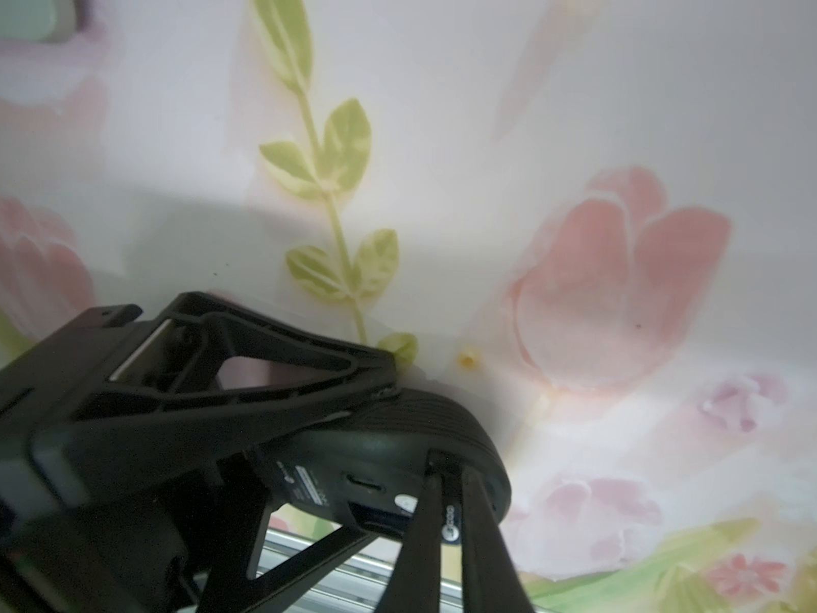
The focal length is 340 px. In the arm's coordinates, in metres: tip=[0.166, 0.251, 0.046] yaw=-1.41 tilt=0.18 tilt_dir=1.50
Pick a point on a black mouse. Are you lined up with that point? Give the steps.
Black mouse: at (387, 440)
Where the gripper would land: (467, 401)
Gap right in the image ≈ -0.020 m
Gap up in the image ≈ 0.009 m (measured parallel to the ground, though from here the point appears below the landing spot)
Image right, in the arm's axes = (cos(yaw), sin(yaw)) = (cos(-1.41), sin(-1.41)) = (0.160, -0.987)
Image up, in the arm's axes = (-sin(yaw), cos(yaw)) = (0.987, 0.160)
Move = gap right × image right + gap up × image up = -0.020 × (0.160, -0.987) + 0.009 × (0.987, 0.160) = (0.006, 0.021) m
New position = tip + move = (0.166, 0.251) + (0.006, 0.021) = (0.172, 0.272) m
Length of the move = √(0.006² + 0.021²) = 0.022 m
Lined up (within 0.02 m)? 0.022 ≥ 0.02, so no
